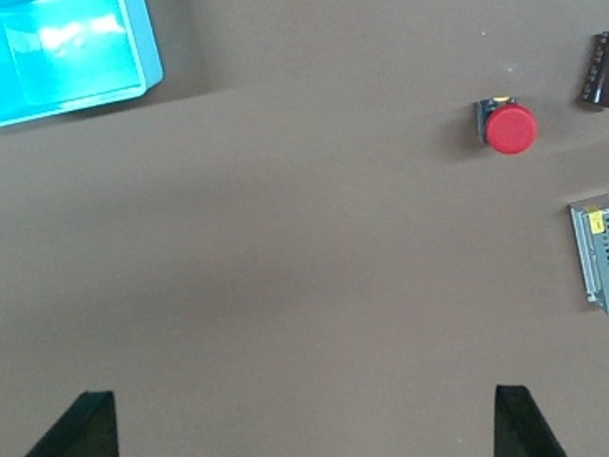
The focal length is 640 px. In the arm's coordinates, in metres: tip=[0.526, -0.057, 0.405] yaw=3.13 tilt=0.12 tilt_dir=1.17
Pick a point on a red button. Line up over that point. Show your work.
Red button: at (507, 126)
Spot straight below the gripper: (358, 138)
Gap right in the image ≈ 0.116 m
Gap up in the image ≈ 0.019 m
Image right, in the arm's axes = (cos(yaw), sin(yaw)) = (cos(3.13), sin(3.13)) = (-1.000, 0.012)
Image up, in the arm's axes = (-sin(yaw), cos(yaw)) = (-0.012, -1.000)
Move = gap right * image right + gap up * image up = 0.116 * (-1.000, 0.012) + 0.019 * (-0.012, -1.000) = (-0.116, -0.018) m
Target = tip + move = (0.526, -0.057) + (-0.116, -0.018) = (0.410, -0.075) m
Distance to move = sqrt((-0.116)^2 + (-0.018)^2) = 0.117 m
Lined up to begin with (within 0.02 m)? 0.117 >= 0.02, so no
